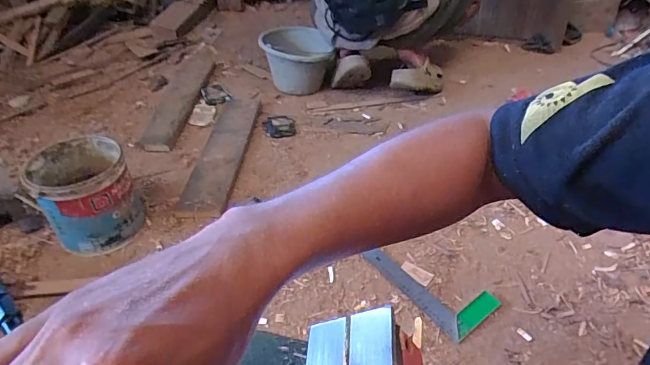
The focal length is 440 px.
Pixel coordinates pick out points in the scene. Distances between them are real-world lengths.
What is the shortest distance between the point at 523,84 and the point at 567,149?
168.2 cm

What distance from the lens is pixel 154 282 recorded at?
19.7 cm

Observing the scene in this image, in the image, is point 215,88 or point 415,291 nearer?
point 415,291

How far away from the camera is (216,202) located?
111.6 centimetres

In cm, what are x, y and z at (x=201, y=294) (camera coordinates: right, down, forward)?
(-5.4, 5.0, 19.7)

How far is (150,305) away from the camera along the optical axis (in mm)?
183

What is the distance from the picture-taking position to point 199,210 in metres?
1.086

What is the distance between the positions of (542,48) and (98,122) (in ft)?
6.348

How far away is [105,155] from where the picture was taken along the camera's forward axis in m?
1.042

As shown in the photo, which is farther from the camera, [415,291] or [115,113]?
[115,113]

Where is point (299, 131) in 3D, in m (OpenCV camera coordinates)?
(-0.078, -0.162, 1.404)

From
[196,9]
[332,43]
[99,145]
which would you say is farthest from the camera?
[196,9]

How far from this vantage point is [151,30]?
2.055m

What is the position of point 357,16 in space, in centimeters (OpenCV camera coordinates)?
(9.9, -50.1, 132.3)

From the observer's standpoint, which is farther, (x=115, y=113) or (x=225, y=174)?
(x=115, y=113)

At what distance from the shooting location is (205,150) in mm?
1253

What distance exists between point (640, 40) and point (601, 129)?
237.6 cm

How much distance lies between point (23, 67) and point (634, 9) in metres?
2.765

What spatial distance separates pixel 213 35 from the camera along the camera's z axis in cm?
211.2

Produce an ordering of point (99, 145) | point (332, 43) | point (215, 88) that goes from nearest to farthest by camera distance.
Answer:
point (99, 145) → point (332, 43) → point (215, 88)

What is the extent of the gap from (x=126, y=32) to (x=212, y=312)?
7.310 ft

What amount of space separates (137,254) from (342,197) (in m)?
0.890

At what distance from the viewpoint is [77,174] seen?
1046 millimetres
